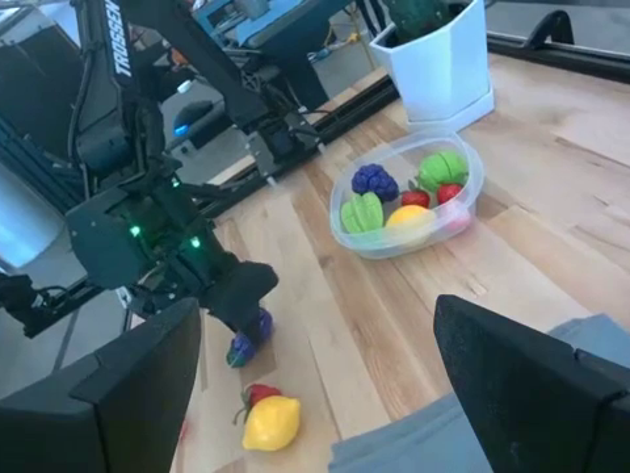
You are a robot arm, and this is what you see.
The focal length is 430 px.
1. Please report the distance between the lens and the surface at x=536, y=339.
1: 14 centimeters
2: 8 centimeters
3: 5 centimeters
2: 8 centimeters
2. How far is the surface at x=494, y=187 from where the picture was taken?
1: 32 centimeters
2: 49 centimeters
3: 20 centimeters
2: 49 centimeters
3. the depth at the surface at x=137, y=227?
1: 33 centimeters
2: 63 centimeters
1: 33 centimeters
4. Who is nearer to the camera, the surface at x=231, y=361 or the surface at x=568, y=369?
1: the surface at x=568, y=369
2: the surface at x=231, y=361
1: the surface at x=568, y=369
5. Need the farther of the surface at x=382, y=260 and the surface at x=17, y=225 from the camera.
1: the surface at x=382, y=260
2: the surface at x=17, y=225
2: the surface at x=17, y=225
